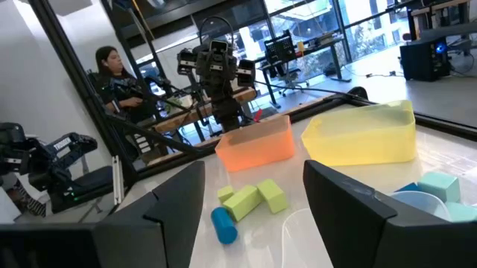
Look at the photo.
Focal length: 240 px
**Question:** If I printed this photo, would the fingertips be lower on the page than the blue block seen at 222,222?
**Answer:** no

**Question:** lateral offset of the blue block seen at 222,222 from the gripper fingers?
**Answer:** 3.4 cm to the left

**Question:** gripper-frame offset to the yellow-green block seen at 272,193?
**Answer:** 4.7 cm to the right / 17.8 cm down / 24.2 cm forward

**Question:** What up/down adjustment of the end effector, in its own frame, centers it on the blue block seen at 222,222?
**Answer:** 20.5 cm down

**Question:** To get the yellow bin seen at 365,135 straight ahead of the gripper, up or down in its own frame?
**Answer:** down

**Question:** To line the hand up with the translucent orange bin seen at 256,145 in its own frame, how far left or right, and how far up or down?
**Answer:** 3.1 cm to the right / 16.4 cm down

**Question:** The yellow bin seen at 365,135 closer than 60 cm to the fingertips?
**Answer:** yes

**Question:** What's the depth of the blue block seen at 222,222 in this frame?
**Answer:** about 37.4 cm

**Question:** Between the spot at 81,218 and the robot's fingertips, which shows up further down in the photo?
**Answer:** the spot at 81,218

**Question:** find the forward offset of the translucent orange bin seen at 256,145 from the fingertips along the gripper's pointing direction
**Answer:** about 40.9 cm

